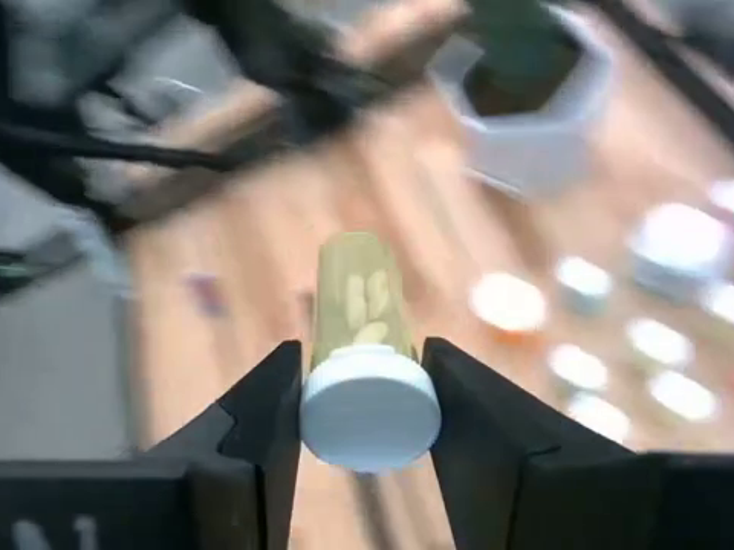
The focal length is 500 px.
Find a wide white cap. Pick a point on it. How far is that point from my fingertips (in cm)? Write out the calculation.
Where the fingertips would meet: at (357, 363), depth ≈ 10.9 cm
Wide white cap: at (370, 407), depth ≈ 8.6 cm
Forward = object depth - fingertip depth = 8.6 - 10.9 = -2.3 cm
Right of the fingertips ≈ 0.0 cm
Down from the fingertips ≈ 0.4 cm
Straight-line distance = sqrt(forward^2 + right^2 + down^2) = sqrt((-2.3)^2 + 0.0^2 + 0.4^2) = 2.3 cm
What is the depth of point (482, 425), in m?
0.074
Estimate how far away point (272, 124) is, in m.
0.747
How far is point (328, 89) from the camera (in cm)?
65.3
